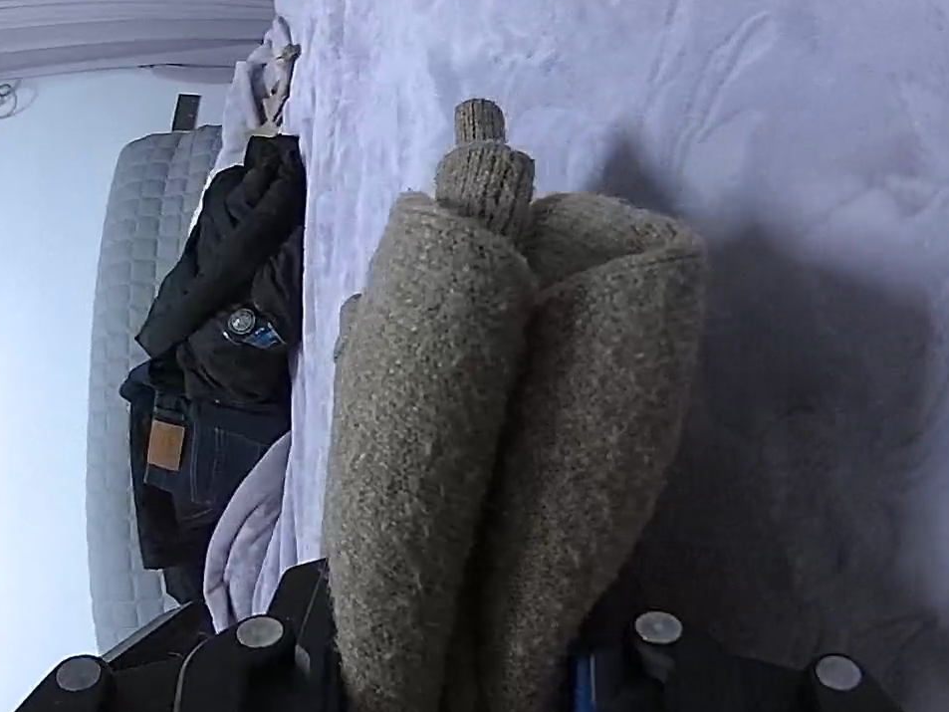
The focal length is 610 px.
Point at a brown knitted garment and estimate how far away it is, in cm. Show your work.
Location: (516, 357)
Endpoints: (325, 520), (627, 555)
Size in the image = sqrt((627 - 325)**2 + (555 - 520)**2) = 304 px
Actual size ~ 4.3 cm
Depth = focal length * actual size / size in the image = 610 * 4.3 / 304 = 8.6 cm
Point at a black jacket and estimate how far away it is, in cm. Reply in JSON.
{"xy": [228, 313], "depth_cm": 86.5}
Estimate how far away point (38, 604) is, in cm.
136.0
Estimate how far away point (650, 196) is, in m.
0.166
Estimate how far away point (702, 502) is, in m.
0.145
